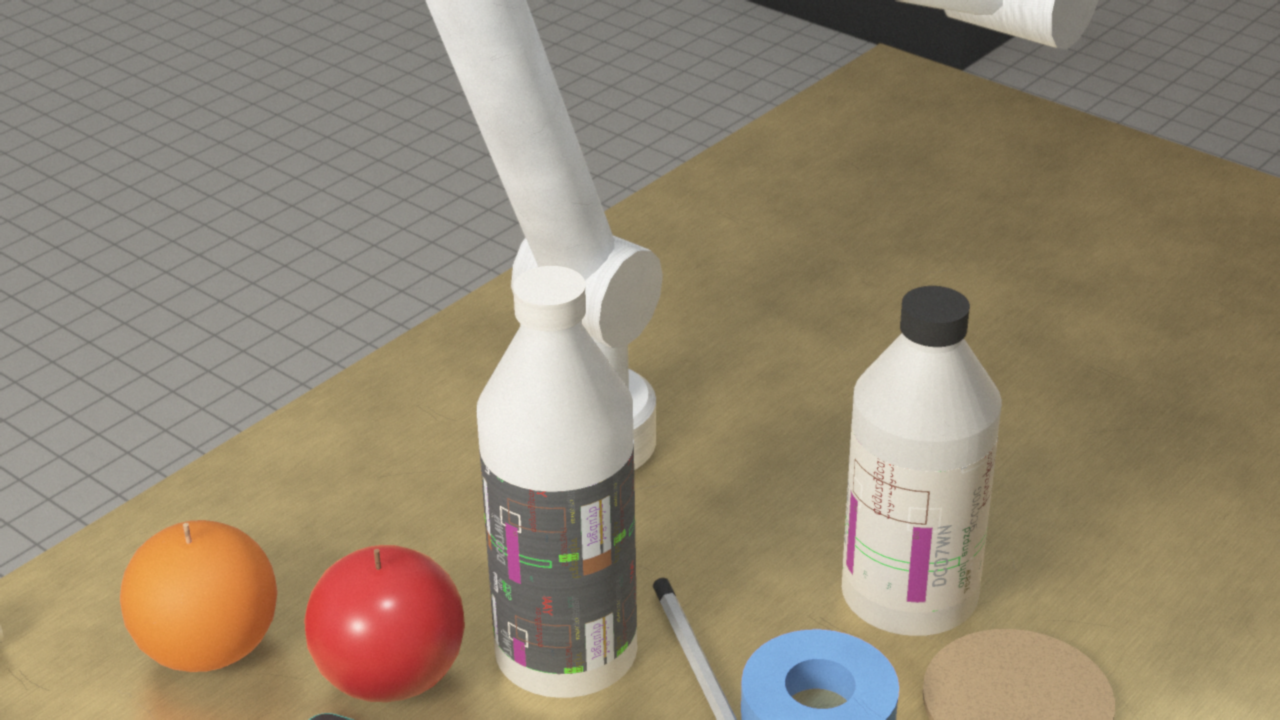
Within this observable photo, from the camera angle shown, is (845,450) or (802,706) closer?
(802,706)

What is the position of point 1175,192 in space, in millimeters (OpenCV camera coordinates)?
(349, -109, 1271)

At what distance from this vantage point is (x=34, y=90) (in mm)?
2818

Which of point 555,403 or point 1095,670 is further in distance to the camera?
point 1095,670

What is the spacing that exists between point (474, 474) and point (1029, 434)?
11.87 inches

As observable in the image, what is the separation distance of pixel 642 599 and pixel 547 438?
0.17 metres

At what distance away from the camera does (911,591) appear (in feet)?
3.01

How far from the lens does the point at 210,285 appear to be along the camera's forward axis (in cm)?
238.9

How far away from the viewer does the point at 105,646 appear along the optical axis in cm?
93.5

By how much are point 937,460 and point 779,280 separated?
33.5cm

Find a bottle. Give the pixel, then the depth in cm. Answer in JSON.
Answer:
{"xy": [559, 497], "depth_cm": 83.5}

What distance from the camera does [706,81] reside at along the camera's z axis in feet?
9.24

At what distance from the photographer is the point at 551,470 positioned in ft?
2.71

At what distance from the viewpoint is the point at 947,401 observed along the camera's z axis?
2.841 ft

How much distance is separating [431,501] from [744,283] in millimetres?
269

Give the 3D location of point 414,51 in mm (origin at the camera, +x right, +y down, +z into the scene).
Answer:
(-336, -459, 2906)

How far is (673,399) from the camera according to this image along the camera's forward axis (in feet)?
3.58
